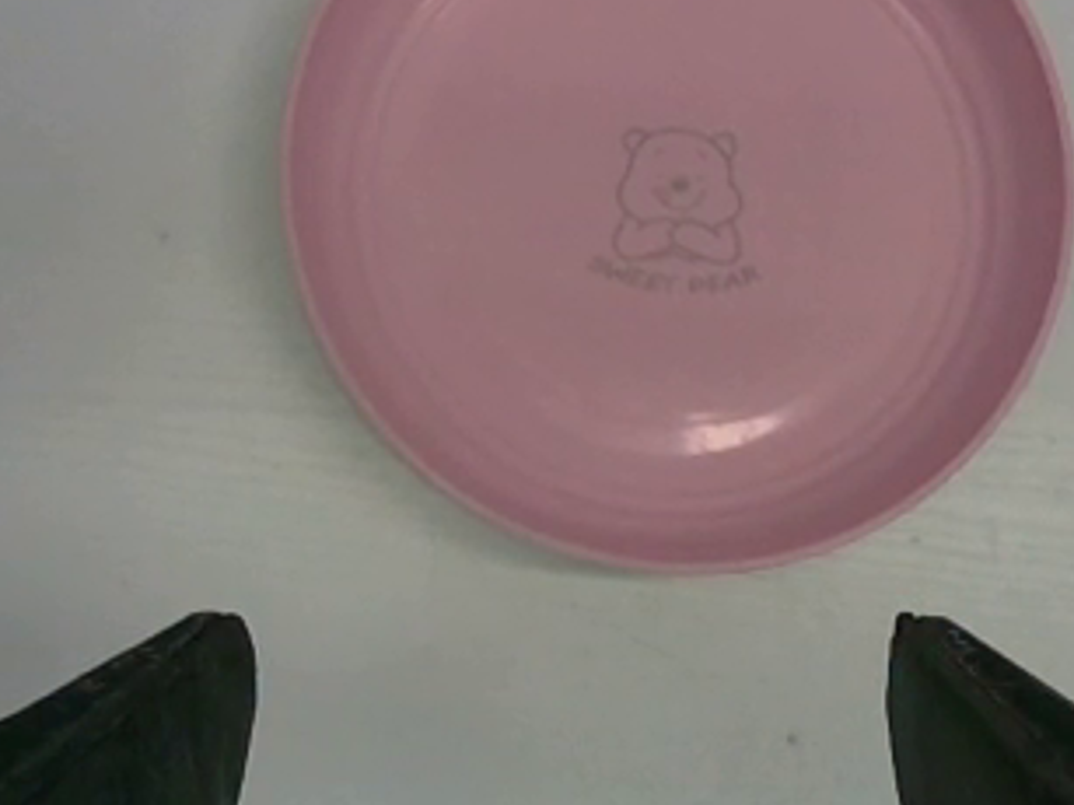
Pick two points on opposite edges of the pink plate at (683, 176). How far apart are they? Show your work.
Real span ~ 20.0 cm
Opposite edges: (323, 5), (1030, 358)
Span in the image = sqrt((1030 - 323)**2 + (358 - 5)**2) = 790 px
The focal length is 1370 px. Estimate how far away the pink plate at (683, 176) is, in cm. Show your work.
Distance from the camera = focal length * real span / span in the image = 1370 * 20.0 / 790 = 34.7 cm
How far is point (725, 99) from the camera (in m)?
0.365
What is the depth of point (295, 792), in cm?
34.9
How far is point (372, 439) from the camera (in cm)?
35.6
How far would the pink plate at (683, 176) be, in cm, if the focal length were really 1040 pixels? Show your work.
Distance from the camera = focal length * real span / span in the image = 1040 * 20.0 / 790 = 26.3 cm
